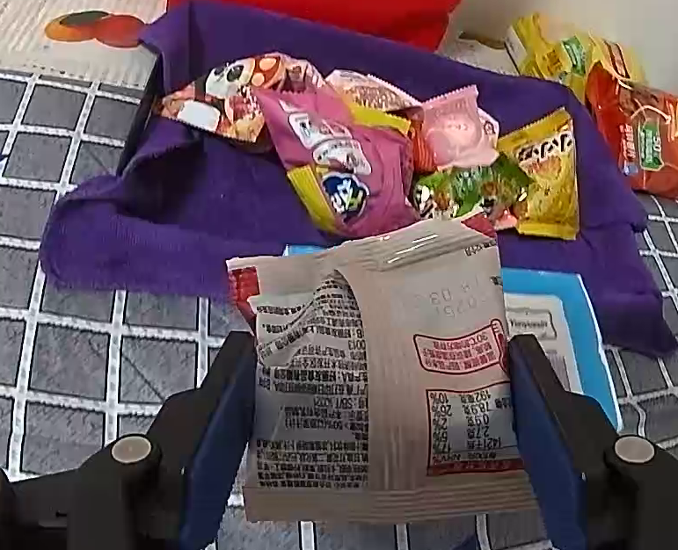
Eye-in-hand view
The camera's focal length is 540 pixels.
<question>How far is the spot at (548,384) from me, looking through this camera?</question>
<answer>Maybe 9.6 cm.</answer>
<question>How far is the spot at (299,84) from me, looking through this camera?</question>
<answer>The camera is 28.7 cm from the spot at (299,84).</answer>
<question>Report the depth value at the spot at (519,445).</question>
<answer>Estimated at 10.4 cm.</answer>
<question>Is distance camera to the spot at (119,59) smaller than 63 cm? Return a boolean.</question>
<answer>True</answer>
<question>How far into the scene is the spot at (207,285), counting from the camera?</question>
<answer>I'd say 25.3 cm.</answer>
